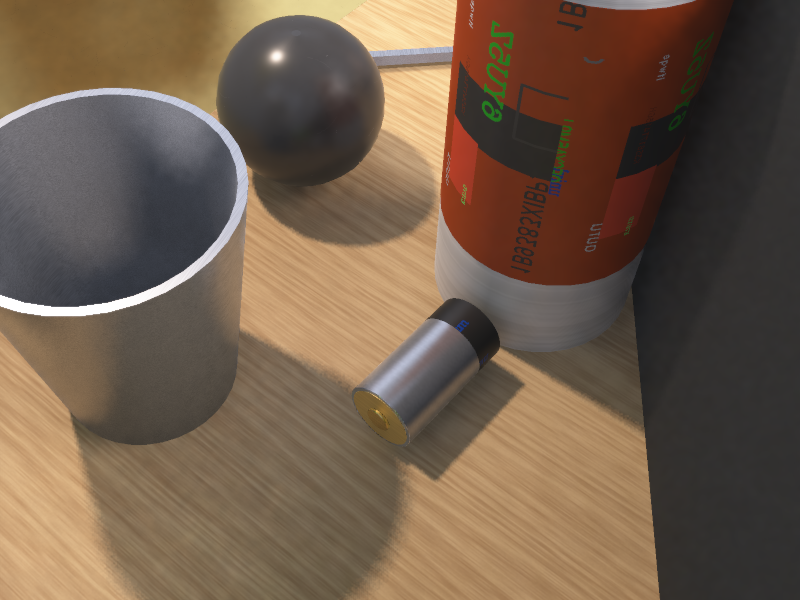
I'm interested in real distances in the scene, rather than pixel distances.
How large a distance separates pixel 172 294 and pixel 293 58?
13.2 centimetres

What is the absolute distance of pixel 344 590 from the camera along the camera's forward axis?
299 mm

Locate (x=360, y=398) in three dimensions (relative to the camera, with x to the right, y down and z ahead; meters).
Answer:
(-0.013, 0.033, 0.322)

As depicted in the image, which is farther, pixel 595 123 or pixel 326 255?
pixel 326 255

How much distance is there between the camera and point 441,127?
425 mm

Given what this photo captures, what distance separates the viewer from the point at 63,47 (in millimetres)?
1771

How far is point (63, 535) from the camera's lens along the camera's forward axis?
0.308 m

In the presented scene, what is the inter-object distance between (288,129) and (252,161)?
0.025 m

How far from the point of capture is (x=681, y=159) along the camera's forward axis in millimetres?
314

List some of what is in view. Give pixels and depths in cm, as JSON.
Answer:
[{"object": "ball", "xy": [301, 100], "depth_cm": 35.1}, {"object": "battery", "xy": [426, 371], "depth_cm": 31.9}]

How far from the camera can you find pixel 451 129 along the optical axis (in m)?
0.307

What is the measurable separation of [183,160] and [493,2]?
0.114m

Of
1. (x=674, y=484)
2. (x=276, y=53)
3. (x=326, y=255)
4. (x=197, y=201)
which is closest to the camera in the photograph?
(x=674, y=484)

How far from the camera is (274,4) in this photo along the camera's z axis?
6.118ft

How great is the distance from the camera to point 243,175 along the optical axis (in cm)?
27.7

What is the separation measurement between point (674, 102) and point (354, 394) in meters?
0.138

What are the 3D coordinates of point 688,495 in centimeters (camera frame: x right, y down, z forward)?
(8.3, 5.6, 27.8)

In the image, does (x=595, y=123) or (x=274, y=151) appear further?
(x=274, y=151)
